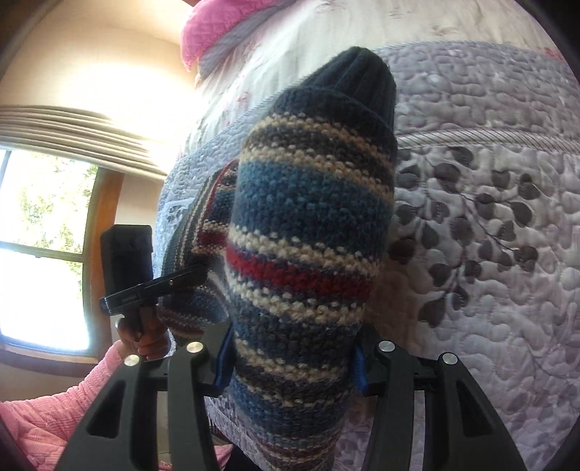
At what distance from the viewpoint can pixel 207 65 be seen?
59.4cm

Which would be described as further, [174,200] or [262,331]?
[174,200]

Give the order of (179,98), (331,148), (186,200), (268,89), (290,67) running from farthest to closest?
1. (179,98)
2. (186,200)
3. (268,89)
4. (290,67)
5. (331,148)

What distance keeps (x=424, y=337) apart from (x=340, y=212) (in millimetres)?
141

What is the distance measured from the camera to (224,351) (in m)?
0.079

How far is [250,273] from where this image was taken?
0.075 metres

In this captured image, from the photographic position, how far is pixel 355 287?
75 millimetres

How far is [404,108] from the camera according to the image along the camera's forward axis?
0.166 meters

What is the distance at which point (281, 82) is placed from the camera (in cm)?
31.1

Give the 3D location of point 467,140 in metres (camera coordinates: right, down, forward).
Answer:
(0.144, -0.087, 0.122)

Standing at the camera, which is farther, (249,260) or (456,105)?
(456,105)

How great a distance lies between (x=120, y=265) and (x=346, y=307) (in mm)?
247

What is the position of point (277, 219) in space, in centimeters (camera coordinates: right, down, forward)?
(-0.4, -0.9, 7.0)

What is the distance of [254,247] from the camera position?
7.3 cm

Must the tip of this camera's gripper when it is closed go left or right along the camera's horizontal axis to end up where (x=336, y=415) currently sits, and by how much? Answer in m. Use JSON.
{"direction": "right", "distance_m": 0.022}

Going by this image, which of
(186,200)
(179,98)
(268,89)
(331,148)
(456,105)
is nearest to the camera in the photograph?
(331,148)

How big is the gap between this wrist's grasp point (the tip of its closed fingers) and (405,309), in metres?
0.094

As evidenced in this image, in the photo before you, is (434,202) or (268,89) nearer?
(434,202)

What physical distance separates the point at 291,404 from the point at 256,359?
0.083 ft

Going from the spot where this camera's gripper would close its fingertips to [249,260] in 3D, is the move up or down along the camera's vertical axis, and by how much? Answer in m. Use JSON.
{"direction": "up", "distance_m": 0.032}

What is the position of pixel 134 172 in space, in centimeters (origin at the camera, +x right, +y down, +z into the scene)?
(-91.5, -44.0, 103.1)

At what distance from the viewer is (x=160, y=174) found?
3.760ft

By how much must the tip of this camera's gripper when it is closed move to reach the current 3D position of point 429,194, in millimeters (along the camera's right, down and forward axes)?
(106, -77, 14)

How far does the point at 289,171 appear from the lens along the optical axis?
0.068 m

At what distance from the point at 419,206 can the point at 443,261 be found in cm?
4.6

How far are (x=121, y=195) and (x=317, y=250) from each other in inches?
59.42

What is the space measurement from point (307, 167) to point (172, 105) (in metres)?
1.660
